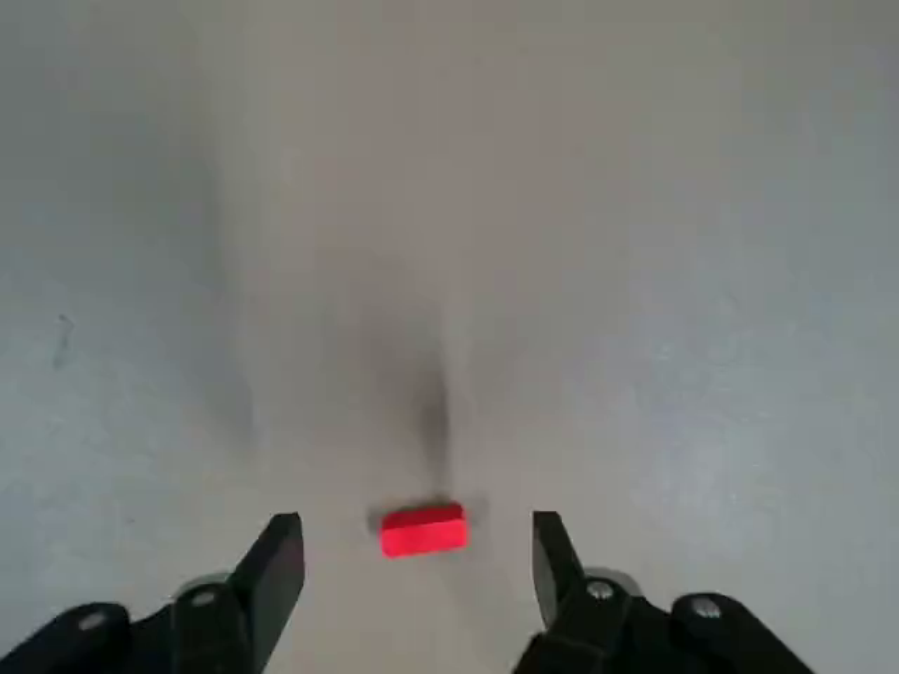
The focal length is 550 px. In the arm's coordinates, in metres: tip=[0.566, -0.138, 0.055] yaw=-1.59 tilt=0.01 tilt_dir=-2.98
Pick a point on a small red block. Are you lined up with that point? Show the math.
Small red block: at (436, 527)
Going straight down, the gripper lands at: (428, 470)
Offset right in the picture ≈ 0.002 m
Offset up in the picture ≈ -0.019 m
Picture right, in the arm's axes = (cos(yaw), sin(yaw)) = (cos(-1.59), sin(-1.59)) = (-0.019, -1.000)
Picture up, in the arm's axes = (-sin(yaw), cos(yaw)) = (1.000, -0.019)
Move = offset right × picture right + offset up × picture up = 0.002 × (-0.019, -1.000) + (-0.019) × (1.000, -0.019) = (-0.019, -0.002) m
New position = tip + move = (0.566, -0.138) + (-0.019, -0.002) = (0.547, -0.140) m
Length of the move = √((-0.019)² + (-0.002)²) = 0.019 m
Lined up (within 0.02 m)? 0.019 < 0.02, so yes
